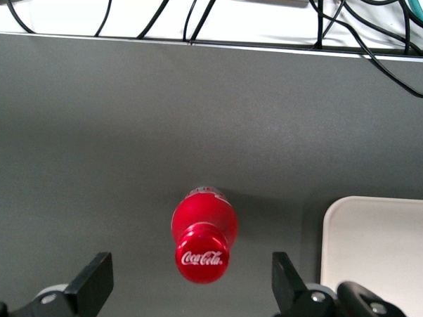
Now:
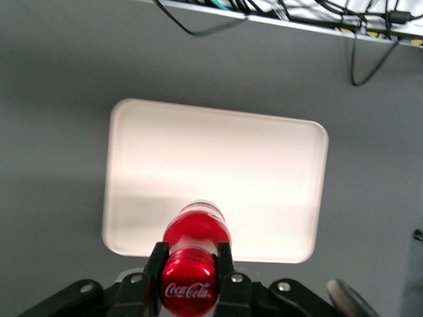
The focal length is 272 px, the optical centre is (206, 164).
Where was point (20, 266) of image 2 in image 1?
out of view
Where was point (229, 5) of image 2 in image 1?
out of view
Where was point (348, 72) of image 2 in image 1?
out of view
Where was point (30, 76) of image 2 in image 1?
[207, 166]
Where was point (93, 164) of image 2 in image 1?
hidden
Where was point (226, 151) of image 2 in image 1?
out of view
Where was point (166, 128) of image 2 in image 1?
[393, 227]
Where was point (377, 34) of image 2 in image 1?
out of view
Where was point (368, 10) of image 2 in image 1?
out of view
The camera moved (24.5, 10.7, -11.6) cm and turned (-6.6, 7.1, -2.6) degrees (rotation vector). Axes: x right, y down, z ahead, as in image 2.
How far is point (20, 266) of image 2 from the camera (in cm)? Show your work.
In image 1: out of view, so can't triangulate
Depth by eye ≈ 44.8 cm
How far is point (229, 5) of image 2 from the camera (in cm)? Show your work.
In image 1: out of view, so can't triangulate
Depth by eye ≈ 47.0 cm
